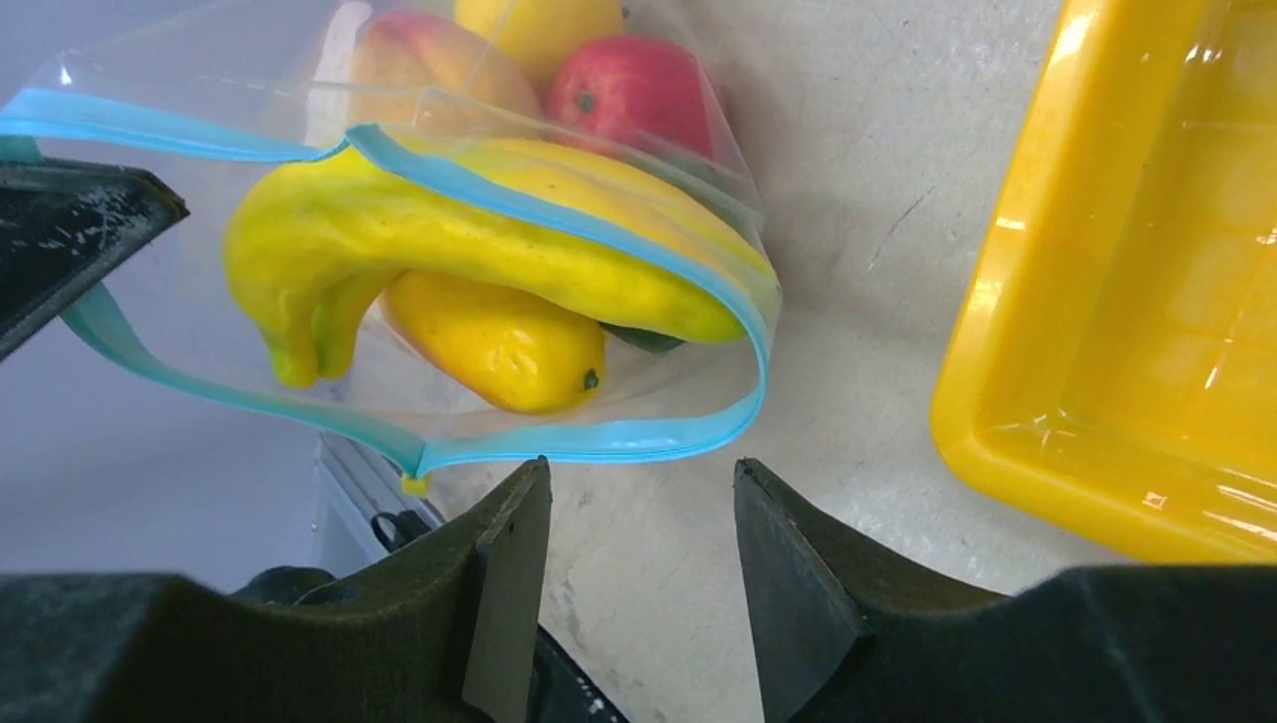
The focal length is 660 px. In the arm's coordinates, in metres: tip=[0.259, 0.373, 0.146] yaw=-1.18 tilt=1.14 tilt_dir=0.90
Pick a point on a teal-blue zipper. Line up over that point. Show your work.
Teal-blue zipper: pixel (603, 442)
Where the gripper would land: (899, 468)
Error right in the image ~ -0.041 m
Error up in the image ~ 0.010 m
Image right, in the arm's axes = (cos(yaw), sin(yaw)) = (cos(-1.18), sin(-1.18)) = (0.381, -0.925)
Image up, in the arm's axes = (-sin(yaw), cos(yaw)) = (0.925, 0.381)
Move = error right * image right + error up * image up = -0.041 * (0.381, -0.925) + 0.010 * (0.925, 0.381) = (-0.006, 0.042) m
New position = tip + move = (0.259, 0.373) + (-0.006, 0.042) = (0.253, 0.415) m
Distance to move = sqrt((-0.006)**2 + 0.042**2) = 0.042 m
Already lined up (within 0.02 m)? 0.042 >= 0.02, so no
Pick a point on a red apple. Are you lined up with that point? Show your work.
Red apple: pixel (636, 91)
Where the gripper would land: (899, 468)
Error right in the image ~ -0.066 m
Error up in the image ~ 0.143 m
Image right, in the arm's axes = (cos(yaw), sin(yaw)) = (cos(-1.18), sin(-1.18)) = (0.381, -0.925)
Image up, in the arm's axes = (-sin(yaw), cos(yaw)) = (0.925, 0.381)
Move = error right * image right + error up * image up = -0.066 * (0.381, -0.925) + 0.143 * (0.925, 0.381) = (0.107, 0.116) m
New position = tip + move = (0.259, 0.373) + (0.107, 0.116) = (0.366, 0.489) m
Distance to move = sqrt(0.107**2 + 0.116**2) = 0.158 m
Lined up (within 0.02 m)? 0.158 >= 0.02, so no
